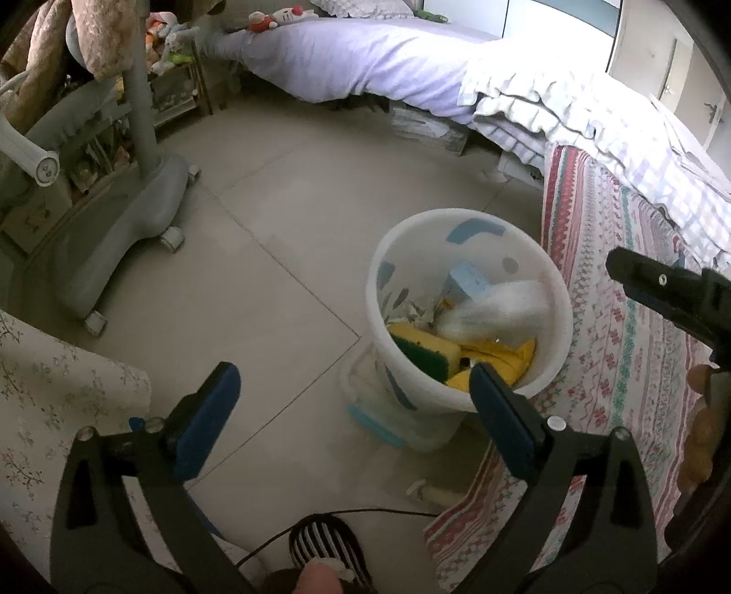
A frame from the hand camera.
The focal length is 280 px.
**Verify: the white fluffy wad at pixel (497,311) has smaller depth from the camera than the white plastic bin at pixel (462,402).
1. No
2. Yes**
1. No

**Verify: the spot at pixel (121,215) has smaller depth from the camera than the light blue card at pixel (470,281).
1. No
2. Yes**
1. No

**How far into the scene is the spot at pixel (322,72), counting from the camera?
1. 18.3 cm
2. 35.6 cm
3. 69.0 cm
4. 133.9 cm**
3. 69.0 cm

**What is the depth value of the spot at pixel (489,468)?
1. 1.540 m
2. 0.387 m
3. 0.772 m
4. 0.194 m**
4. 0.194 m

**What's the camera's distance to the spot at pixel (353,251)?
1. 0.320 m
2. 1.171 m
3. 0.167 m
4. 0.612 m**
4. 0.612 m

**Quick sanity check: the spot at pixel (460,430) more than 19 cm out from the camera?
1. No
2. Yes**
2. Yes

